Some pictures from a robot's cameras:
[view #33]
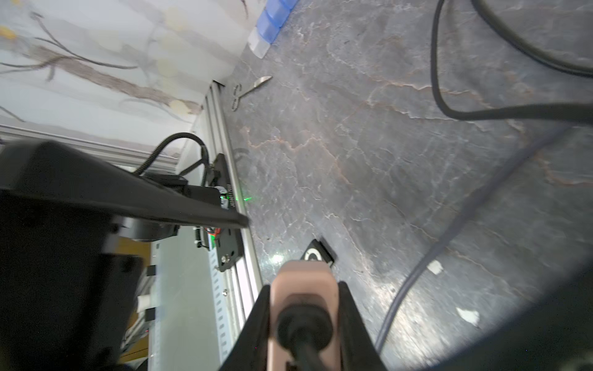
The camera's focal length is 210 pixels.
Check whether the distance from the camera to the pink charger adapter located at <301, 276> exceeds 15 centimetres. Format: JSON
{"value": false}
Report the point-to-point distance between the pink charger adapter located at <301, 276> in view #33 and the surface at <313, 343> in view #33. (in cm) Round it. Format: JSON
{"value_cm": 2}
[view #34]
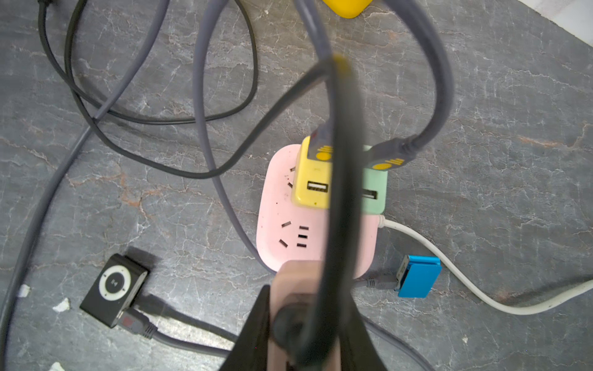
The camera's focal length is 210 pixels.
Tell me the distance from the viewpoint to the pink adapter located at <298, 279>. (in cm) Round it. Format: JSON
{"value_cm": 8}
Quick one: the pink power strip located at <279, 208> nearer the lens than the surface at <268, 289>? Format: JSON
{"value": false}
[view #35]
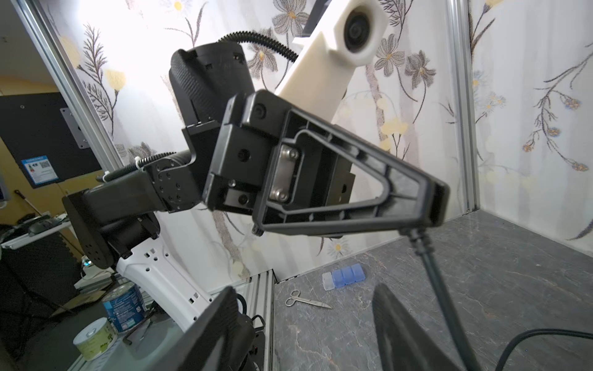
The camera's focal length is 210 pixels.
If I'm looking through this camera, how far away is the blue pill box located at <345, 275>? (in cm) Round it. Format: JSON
{"value_cm": 58}
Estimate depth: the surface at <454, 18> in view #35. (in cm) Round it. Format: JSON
{"value_cm": 58}
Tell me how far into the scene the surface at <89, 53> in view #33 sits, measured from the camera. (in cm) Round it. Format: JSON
{"value_cm": 40}
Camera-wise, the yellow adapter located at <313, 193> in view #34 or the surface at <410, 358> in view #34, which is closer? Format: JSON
{"value": "yellow adapter located at <313, 193> in view #34"}
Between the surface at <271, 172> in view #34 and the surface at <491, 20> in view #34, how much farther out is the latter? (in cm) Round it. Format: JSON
{"value_cm": 10}
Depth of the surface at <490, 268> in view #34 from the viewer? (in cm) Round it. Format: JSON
{"value_cm": 21}
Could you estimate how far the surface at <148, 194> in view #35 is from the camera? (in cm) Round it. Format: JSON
{"value_cm": 27}
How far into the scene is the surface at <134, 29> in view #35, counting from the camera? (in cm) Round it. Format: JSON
{"value_cm": 54}
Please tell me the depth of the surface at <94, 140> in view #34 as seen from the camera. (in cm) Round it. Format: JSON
{"value_cm": 18}
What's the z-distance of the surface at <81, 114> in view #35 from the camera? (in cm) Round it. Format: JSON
{"value_cm": 54}
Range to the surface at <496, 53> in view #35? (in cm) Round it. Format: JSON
{"value_cm": 54}
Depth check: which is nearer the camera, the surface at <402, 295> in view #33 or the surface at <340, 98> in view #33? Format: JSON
{"value": "surface at <402, 295> in view #33"}
